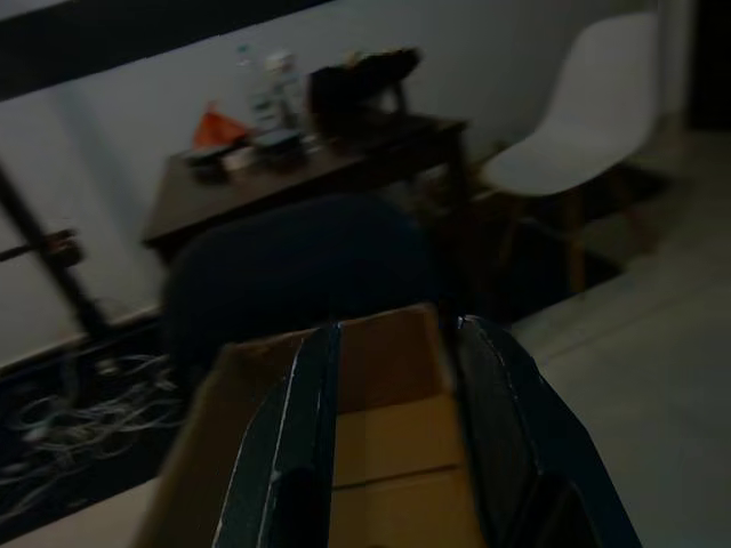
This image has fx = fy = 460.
pixel (223, 365) depth from viewpoint: 25.3 inches
pixel (249, 462) distance from lens: 2.7 inches
closest between pixel (211, 363) and pixel (409, 146): Pixel (211, 363)
